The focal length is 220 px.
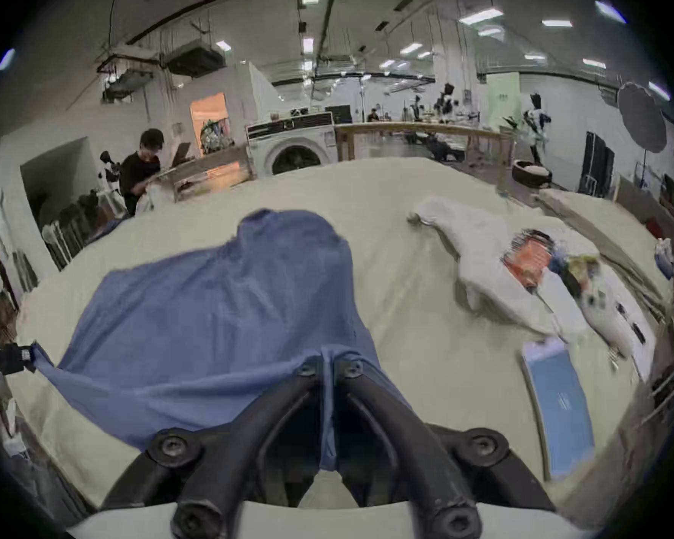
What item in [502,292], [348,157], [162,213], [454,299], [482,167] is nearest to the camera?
[502,292]

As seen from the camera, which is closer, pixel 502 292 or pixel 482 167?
pixel 502 292

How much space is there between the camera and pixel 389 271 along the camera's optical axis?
0.298m

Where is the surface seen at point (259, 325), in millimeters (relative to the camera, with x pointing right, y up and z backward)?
(-94, -68, -246)

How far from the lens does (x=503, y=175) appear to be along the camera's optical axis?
1.643 metres

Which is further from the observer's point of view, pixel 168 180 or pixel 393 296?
pixel 168 180

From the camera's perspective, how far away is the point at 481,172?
285.0 cm

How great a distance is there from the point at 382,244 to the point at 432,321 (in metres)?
0.164

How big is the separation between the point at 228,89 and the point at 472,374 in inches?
277.65

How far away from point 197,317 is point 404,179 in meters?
0.666

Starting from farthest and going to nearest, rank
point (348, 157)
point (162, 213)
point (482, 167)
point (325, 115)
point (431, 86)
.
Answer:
point (431, 86) → point (482, 167) → point (348, 157) → point (325, 115) → point (162, 213)

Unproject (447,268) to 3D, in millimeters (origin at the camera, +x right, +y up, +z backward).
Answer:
(159, 0, -285)

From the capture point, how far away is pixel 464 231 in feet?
0.984

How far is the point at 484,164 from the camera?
3309mm

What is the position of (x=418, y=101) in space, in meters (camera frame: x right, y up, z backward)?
(2.438, 4.807, -4.707)

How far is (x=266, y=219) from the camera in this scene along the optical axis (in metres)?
0.402

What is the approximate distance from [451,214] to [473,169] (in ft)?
12.510

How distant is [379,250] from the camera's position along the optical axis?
1.116ft

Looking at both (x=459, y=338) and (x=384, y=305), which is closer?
(x=459, y=338)

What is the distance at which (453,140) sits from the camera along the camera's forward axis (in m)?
3.289

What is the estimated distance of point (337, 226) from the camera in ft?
1.369

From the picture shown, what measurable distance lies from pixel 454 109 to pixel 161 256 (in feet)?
14.798

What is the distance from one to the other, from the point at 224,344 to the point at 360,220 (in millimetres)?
331
